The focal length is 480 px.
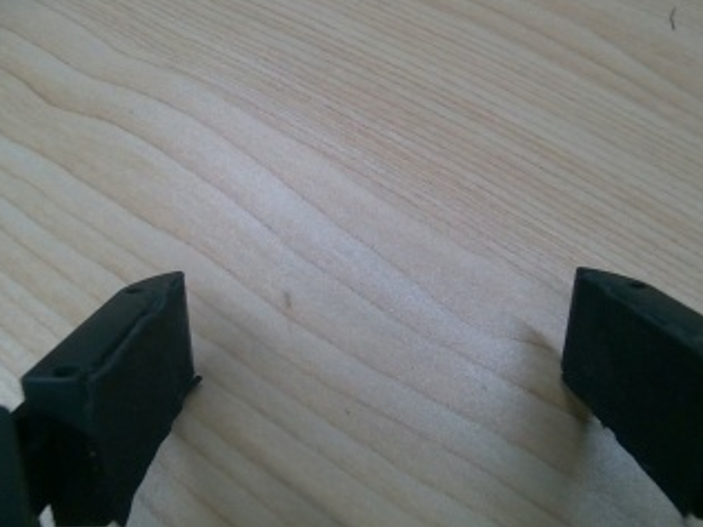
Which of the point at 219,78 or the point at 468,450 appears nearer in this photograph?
the point at 468,450

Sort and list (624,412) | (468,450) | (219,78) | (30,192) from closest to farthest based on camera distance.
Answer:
(624,412)
(468,450)
(30,192)
(219,78)

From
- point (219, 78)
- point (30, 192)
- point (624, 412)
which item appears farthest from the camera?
point (219, 78)

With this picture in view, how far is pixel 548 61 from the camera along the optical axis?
0.498 feet

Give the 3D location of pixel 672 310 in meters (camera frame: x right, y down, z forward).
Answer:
(0.048, 0.007, 0.074)

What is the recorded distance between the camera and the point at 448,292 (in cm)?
11.3

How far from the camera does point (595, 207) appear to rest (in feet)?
0.412

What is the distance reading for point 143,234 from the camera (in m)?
0.117

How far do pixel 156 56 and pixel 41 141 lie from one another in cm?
4.3

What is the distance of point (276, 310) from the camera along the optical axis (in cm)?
11.0

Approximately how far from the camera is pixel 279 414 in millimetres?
100

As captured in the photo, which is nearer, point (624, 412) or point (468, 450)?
point (624, 412)

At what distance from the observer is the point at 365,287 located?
0.113 metres

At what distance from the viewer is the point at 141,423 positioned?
7.0cm

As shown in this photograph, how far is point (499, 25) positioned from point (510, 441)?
130 mm

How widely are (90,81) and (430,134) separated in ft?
0.336

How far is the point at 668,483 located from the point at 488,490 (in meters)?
0.034

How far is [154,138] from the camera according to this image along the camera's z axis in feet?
0.431

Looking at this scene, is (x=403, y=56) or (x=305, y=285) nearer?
(x=305, y=285)

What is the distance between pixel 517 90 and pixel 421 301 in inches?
3.00

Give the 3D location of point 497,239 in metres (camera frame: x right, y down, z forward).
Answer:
(0.036, -0.006, 0.120)

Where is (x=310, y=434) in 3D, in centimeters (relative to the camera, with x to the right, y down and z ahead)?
(-0.8, 3.5, 9.8)

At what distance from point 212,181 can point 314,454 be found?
73 mm
